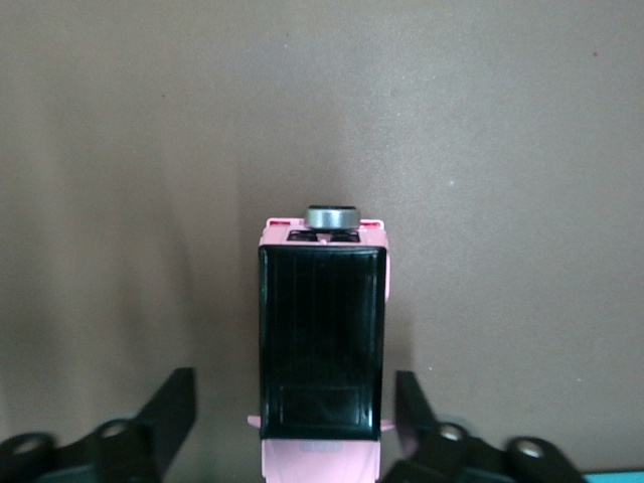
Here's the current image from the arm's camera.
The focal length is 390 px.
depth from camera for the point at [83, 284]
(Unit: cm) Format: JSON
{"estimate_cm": 17.4}

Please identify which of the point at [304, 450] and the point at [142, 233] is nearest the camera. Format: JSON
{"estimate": "point at [304, 450]"}

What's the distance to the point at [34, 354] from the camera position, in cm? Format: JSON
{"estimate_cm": 17.8}

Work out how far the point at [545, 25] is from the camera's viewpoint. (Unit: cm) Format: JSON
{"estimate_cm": 16.0}

